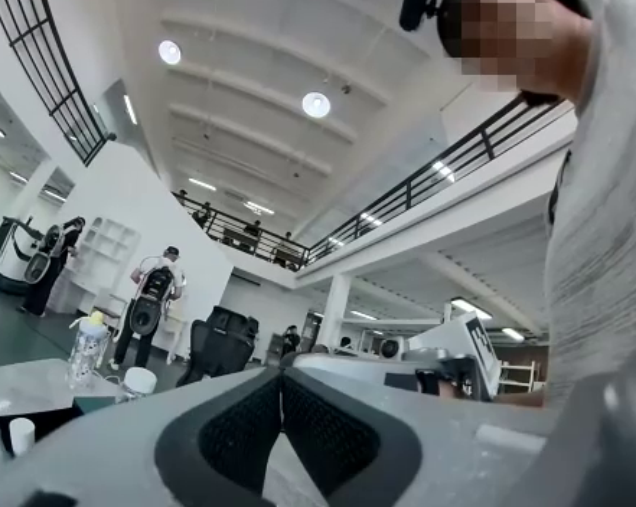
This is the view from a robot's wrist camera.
Pick the nearer of the surface at 230,383 and the surface at 245,133.
A. the surface at 230,383
B. the surface at 245,133
A
How much more distant than the surface at 403,222 is the surface at 277,186?
A. 35.21 m
B. 8.59 m
C. 4.25 m
D. 17.40 m
C
Find the distance between the surface at 289,114 and the surface at 403,222.
A. 2.53 m
B. 4.03 m
C. 6.43 m
B
Which lies at a shorter distance from the camera: the surface at 206,154 or the surface at 289,114?
A. the surface at 289,114
B. the surface at 206,154
A
Where along the depth axis is the surface at 330,177, counting from the camera?
A. 2.38 m
B. 6.07 m
C. 1.49 m
D. 3.80 m
B
I want to know how far the surface at 230,383 is from the surface at 245,133.
A. 42.97 m
B. 12.14 m
C. 6.46 m
D. 22.84 m
C
how far between the surface at 206,154 and the surface at 330,177
A. 2.09 m
B. 8.09 m
C. 15.92 m
D. 4.11 m
D
